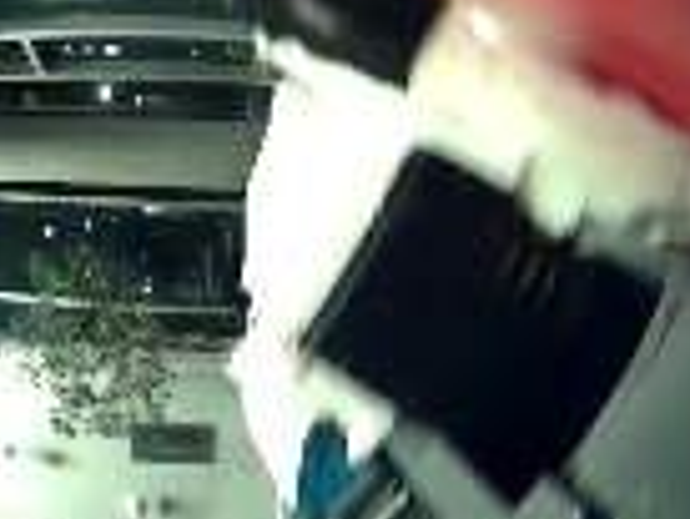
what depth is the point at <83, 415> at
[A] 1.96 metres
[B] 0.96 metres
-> [A]
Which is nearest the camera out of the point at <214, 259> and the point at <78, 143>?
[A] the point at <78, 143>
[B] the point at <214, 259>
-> [A]
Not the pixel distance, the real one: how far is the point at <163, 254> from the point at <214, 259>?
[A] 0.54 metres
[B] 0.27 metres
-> [A]
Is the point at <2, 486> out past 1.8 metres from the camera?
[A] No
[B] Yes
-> [B]
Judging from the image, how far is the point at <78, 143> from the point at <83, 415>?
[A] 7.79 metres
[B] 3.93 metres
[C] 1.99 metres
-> [C]
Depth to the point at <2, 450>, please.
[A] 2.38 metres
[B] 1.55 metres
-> [A]
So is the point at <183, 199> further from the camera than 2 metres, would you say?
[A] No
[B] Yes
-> [B]
